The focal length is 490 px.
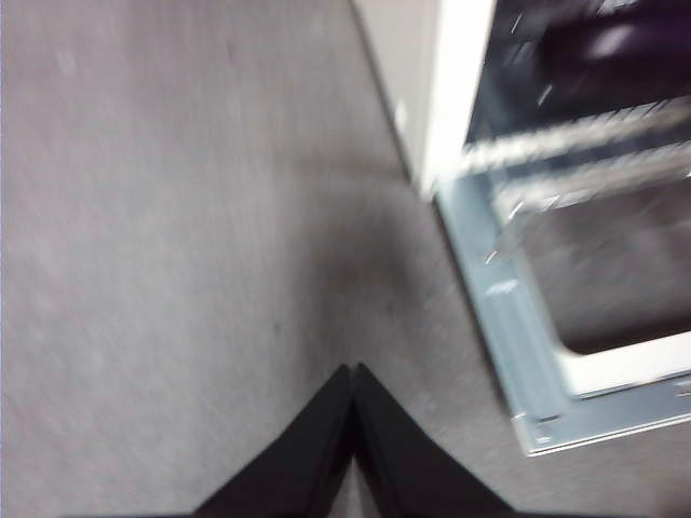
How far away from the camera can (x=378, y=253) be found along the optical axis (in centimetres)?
33.6

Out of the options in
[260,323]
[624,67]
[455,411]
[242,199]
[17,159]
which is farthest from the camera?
[17,159]

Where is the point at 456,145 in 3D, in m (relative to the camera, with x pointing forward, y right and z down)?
(0.271, 0.057, -0.063)

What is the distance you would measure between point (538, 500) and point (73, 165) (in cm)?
39.4

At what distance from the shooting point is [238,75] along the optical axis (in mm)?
409

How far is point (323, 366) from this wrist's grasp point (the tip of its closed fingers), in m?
0.188

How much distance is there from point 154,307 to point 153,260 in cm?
3.5

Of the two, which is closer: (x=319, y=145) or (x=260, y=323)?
(x=260, y=323)

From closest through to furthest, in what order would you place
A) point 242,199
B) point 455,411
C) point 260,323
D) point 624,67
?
point 624,67
point 455,411
point 260,323
point 242,199

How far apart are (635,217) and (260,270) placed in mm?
256

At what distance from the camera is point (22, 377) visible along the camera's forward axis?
0.319m

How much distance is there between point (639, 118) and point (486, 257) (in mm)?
121

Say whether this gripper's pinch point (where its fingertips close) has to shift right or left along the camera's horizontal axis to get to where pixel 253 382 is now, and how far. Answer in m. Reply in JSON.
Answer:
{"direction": "left", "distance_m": 0.063}

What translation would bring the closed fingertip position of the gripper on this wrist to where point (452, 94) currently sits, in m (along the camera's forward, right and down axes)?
(0.108, 0.046, -0.107)

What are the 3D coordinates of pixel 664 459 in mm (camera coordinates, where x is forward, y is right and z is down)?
(270, 171, 110)

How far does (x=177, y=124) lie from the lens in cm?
39.2

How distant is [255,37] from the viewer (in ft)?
1.398

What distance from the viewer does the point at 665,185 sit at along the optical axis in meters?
0.342

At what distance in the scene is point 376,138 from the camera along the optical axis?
14.71 inches

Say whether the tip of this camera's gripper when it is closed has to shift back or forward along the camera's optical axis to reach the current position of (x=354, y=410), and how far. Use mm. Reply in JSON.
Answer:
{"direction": "back", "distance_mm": 17}

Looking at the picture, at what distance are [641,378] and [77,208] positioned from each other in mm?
389

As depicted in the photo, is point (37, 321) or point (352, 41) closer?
point (37, 321)

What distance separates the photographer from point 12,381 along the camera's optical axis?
0.318m

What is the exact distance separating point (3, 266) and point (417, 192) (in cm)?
30.1

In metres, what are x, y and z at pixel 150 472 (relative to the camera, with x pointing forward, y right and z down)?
(0.289, -0.119, 0.125)

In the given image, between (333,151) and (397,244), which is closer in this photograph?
(397,244)

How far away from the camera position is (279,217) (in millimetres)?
352
